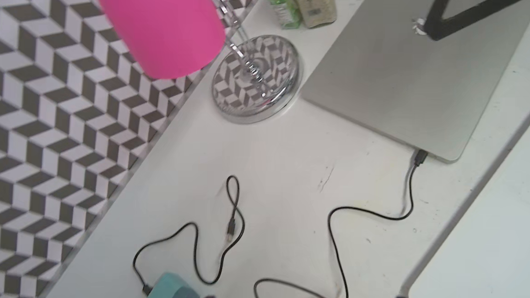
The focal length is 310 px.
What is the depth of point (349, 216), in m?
0.325
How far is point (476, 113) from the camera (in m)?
0.320
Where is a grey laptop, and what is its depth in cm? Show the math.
Position in the image: (413, 86)
Edge pixels: (356, 11), (497, 83)
Span in the image = sqrt((497 - 356)^2 + (83 - 11)^2) = 158 px
Real span: about 19.2 cm
Depth = focal length * real span / span in the image = 310 * 19.2 / 158 = 37.7 cm
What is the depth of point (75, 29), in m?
0.398
